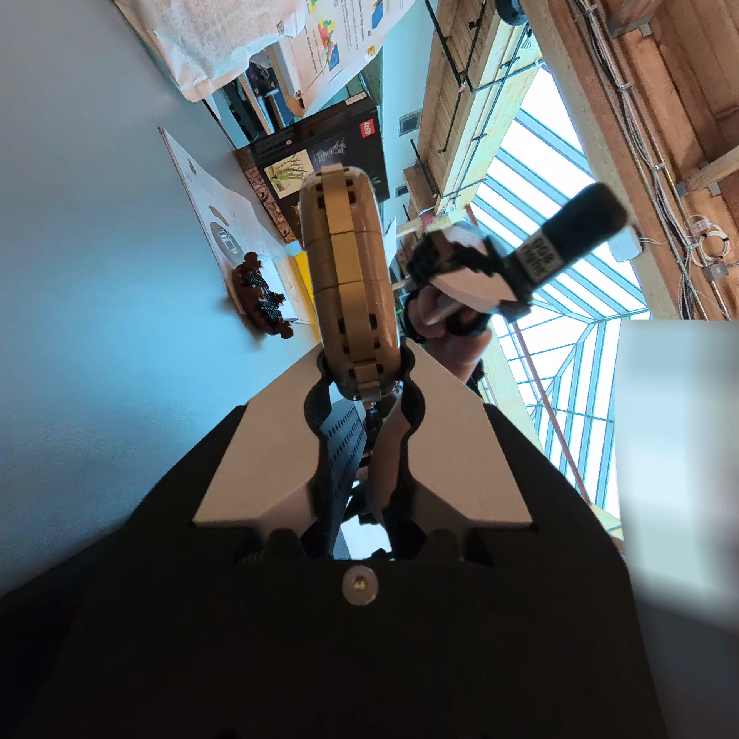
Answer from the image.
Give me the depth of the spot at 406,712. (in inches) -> Around 1.5 in.
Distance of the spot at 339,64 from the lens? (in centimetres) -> Around 53.3 cm.
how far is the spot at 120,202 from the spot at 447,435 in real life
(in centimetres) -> Around 22.3 cm.
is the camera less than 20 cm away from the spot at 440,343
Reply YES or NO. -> NO.
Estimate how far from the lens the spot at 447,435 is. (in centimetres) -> Around 8.3 cm.
